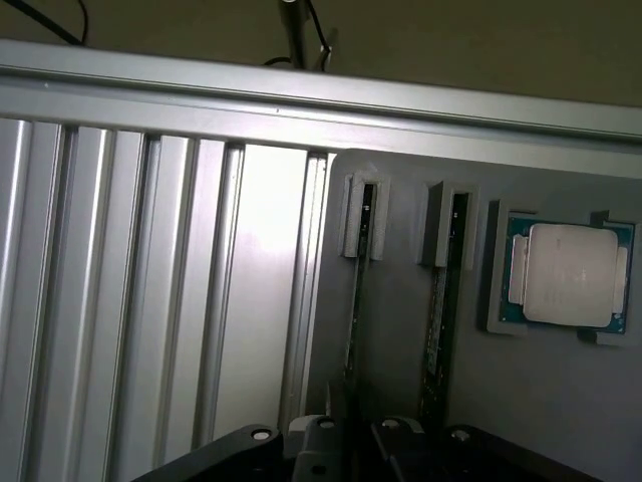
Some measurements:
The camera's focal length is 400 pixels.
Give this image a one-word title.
Hardware
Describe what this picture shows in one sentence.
A robot gripper is over a grey holder with a computer processor and two thin circuit boards standing in slots, next to a ridged silver metal surface.
What is the distance between the camera and the spot at pixel (112, 466)?
~18.8 centimetres.
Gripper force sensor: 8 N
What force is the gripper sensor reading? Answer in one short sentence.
The gripper force sensor reads 8 N.
In this picture, how far from the camera is the grey plastic holder tray at (396, 332)?
~17.9 centimetres.
Report the point-to-point distance between the grey plastic holder tray at (396, 332) and the spot at pixel (269, 248).
~7.1 centimetres.
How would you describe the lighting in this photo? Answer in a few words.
Dim, with bright reflections on metal
